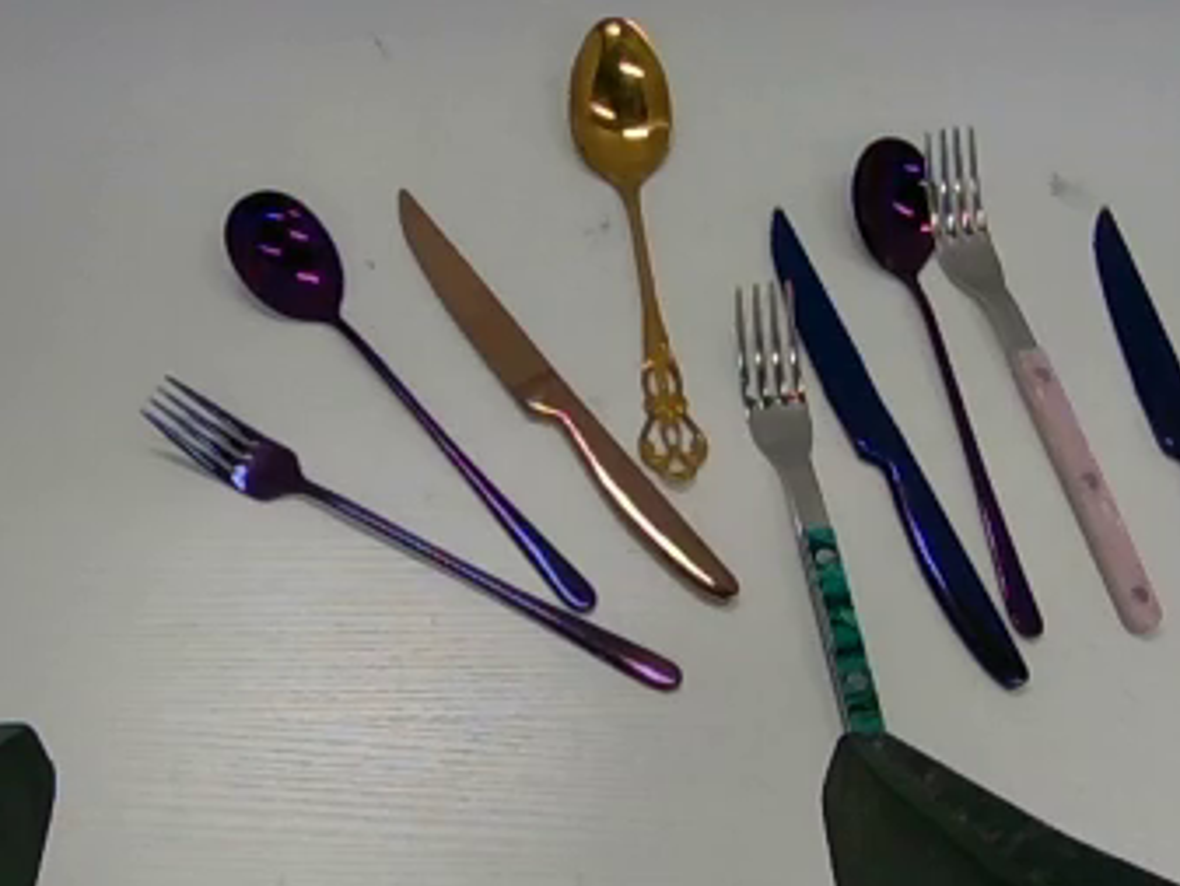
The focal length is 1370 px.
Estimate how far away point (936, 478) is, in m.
0.51
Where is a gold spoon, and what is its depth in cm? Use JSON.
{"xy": [621, 96], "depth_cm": 54.5}
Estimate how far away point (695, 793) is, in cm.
45.7
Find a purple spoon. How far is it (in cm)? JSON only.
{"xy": [285, 260], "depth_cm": 51.7}
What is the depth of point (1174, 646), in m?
0.48
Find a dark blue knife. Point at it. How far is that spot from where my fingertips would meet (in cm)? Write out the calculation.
Where the fingertips would meet: at (434, 756), depth ≈ 14.9 cm
Dark blue knife: at (838, 365), depth ≈ 52.1 cm
Forward = object depth − fingertip depth = 52.1 − 14.9 = 37.2 cm
Right of the fingertips ≈ 14.0 cm
Down from the fingertips ≈ -10.6 cm
Straight-line distance = √(forward² + right² + down²) = √(37.2² + 14.0² + (-10.6)²) = 41.1 cm
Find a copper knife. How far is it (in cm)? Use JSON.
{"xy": [481, 316], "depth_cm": 52.7}
